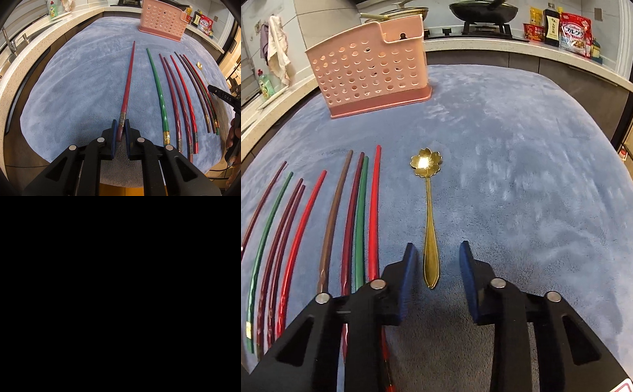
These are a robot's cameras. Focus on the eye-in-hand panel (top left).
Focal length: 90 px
Relative to the camera, the dark red chopstick at pixel column 128, row 84 sits at a depth of 15.3cm.
Relative to the camera, the point at column 169, row 90 sits at a depth of 15.4cm.
Relative to the camera, the blue plush cloth at pixel column 75, row 90 sits at a depth of 14.2cm.
Relative to the camera, the point at column 152, row 150 sits at a depth of 6.0cm.
Relative to the camera, the point at column 61, row 93 sits at a depth of 13.7cm.
Relative to the camera, the point at column 133, row 136 sits at a depth of 8.3cm.
The point at column 67, row 78 sits 15.3cm from the camera.
The blue plush cloth at pixel column 75, row 90 lies at a distance from the dark red chopstick at pixel column 128, row 84 of about 9.1cm.
